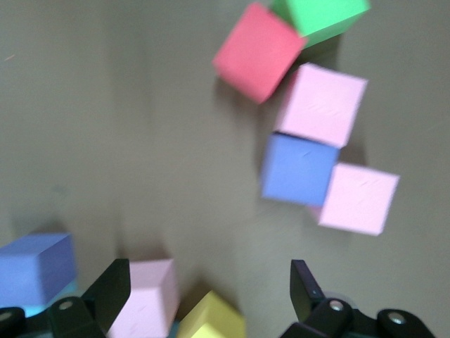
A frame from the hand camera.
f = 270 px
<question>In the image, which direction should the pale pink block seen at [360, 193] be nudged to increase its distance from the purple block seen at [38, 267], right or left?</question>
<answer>right</answer>
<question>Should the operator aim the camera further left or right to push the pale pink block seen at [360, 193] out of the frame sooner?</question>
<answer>left</answer>
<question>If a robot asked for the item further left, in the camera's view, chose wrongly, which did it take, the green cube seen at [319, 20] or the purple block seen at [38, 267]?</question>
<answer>the green cube</answer>
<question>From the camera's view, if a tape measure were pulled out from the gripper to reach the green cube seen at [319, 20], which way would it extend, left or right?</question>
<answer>right</answer>
